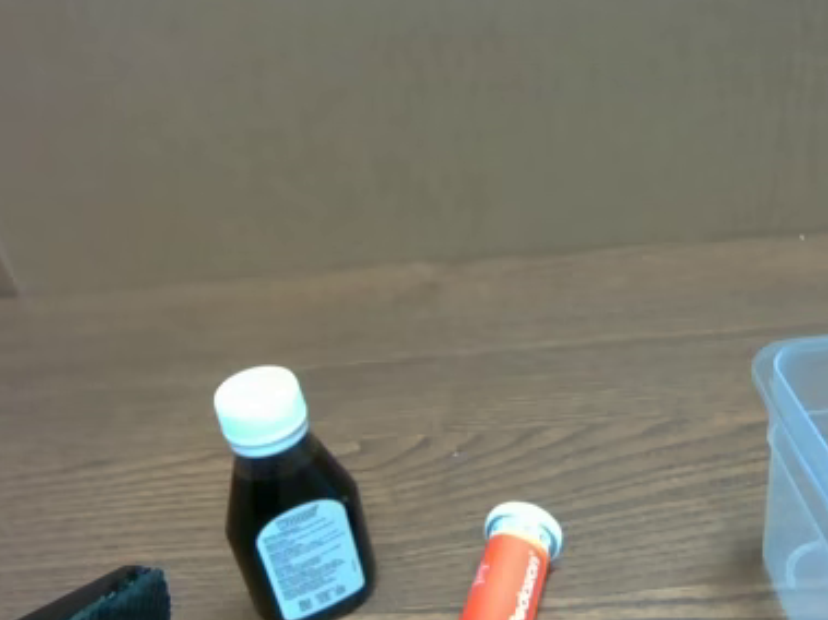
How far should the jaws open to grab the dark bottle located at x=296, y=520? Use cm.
4.7
